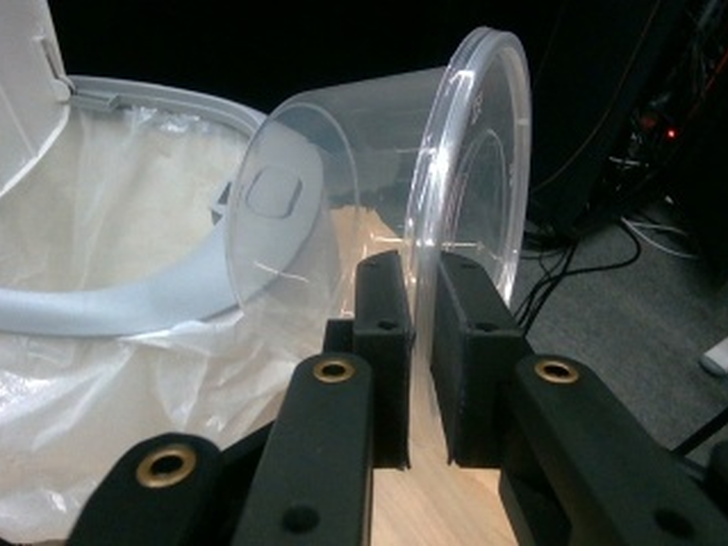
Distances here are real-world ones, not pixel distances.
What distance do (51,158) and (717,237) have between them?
1.697 metres

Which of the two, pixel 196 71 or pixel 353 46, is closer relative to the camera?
pixel 196 71

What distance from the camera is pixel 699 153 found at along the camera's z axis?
5.360 feet

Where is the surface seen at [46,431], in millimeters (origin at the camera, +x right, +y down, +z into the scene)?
(-114, 57, 177)

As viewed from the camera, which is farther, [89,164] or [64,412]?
[89,164]

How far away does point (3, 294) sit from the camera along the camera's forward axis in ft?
0.543

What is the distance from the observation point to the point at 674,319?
146.9 centimetres

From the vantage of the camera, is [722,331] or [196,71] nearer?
[196,71]

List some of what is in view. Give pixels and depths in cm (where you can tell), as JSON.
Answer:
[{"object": "clear plastic cup", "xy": [385, 194]}, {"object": "bag", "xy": [30, 453], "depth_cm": 18.0}]

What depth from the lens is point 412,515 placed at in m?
0.375

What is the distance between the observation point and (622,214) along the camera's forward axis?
179.0 centimetres

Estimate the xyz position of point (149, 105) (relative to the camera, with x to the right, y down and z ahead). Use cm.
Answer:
(-13.1, -10.2, 30.0)

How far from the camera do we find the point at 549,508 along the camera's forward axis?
67mm

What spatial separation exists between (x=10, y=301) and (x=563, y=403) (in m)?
0.177

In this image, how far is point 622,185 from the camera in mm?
1687

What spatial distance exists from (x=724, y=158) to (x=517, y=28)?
80.8cm

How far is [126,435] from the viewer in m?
0.190

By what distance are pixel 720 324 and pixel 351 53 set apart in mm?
1351
